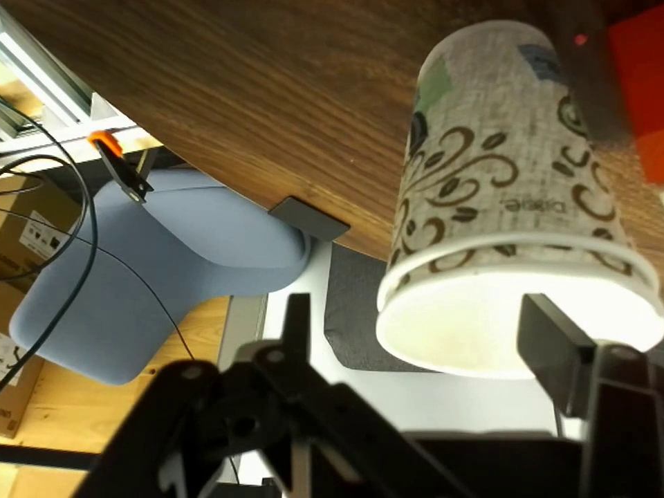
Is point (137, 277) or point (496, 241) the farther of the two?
point (137, 277)

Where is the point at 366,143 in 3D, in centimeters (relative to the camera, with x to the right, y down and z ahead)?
(1.9, -5.8, 28.1)

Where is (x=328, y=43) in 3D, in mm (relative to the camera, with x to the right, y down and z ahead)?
(-2, -91, 226)

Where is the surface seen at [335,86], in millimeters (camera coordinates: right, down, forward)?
(1, -79, 247)

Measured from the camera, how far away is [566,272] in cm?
13.8

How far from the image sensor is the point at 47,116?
0.586 metres

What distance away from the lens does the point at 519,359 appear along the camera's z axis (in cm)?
20.3

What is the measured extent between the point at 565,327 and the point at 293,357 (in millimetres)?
73

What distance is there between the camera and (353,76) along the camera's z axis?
0.791 ft

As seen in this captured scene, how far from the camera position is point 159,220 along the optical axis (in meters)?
1.610

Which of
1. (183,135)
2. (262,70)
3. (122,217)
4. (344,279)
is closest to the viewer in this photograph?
(262,70)

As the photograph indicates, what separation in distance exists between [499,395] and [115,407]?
1675 mm

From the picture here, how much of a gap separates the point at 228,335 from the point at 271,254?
50.2cm

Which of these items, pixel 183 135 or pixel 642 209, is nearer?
pixel 183 135

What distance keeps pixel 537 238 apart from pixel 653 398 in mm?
55

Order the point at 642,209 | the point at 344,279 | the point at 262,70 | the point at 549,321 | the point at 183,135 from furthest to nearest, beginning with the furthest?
1. the point at 344,279
2. the point at 642,209
3. the point at 183,135
4. the point at 262,70
5. the point at 549,321

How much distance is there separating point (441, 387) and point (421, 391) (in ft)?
0.194

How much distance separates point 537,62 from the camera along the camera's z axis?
0.197m

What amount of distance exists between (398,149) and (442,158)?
0.357 feet

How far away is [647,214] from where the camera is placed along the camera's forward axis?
321 millimetres

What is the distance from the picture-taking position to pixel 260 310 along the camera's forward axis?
212.0 cm

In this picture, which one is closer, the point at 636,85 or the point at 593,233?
the point at 593,233

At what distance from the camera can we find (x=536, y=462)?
0.292ft
